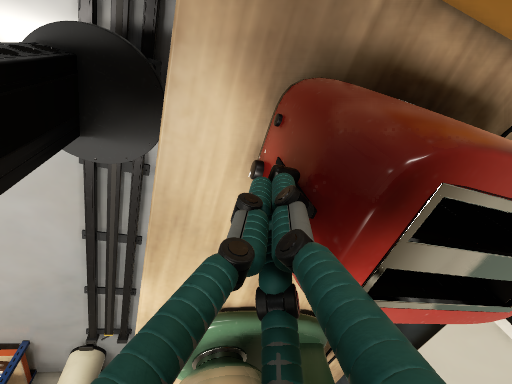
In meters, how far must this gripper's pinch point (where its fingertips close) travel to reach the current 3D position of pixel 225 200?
0.179

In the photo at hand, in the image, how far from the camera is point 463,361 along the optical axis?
0.423 m

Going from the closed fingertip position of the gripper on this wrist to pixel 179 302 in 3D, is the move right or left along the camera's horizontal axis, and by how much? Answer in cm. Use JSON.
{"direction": "left", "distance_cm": 3.5}

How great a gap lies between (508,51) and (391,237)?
334 mm

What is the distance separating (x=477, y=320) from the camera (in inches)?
8.93

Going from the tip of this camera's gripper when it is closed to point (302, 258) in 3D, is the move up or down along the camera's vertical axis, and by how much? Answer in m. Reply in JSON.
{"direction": "down", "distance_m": 0.020}

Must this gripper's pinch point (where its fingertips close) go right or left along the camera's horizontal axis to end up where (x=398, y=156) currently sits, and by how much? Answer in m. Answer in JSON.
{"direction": "right", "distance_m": 0.061}

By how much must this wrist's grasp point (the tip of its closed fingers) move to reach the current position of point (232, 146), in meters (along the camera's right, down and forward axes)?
(-0.041, -0.059, 0.130)

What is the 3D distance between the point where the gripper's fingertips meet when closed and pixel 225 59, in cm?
16.5

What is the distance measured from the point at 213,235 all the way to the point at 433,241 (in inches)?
10.91

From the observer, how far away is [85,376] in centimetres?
169.0

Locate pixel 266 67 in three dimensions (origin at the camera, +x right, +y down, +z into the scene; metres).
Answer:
(0.011, -0.132, 0.257)

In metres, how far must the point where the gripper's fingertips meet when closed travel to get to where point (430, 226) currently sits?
0.119

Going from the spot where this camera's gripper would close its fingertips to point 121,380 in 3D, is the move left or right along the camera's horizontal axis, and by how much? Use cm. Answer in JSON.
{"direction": "left", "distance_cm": 4.2}

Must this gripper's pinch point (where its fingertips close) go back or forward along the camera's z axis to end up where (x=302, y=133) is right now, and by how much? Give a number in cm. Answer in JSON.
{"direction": "forward", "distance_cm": 3.2}

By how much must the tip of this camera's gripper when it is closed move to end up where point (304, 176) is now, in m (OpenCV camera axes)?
(0.025, -0.015, 0.017)

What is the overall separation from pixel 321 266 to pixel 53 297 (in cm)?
204.9

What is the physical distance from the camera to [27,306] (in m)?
1.529

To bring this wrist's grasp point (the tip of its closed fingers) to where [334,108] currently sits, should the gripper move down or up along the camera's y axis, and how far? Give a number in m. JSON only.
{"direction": "up", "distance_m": 0.064}

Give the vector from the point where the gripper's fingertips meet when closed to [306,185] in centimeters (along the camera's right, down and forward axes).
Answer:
(2.5, -0.8, 1.2)
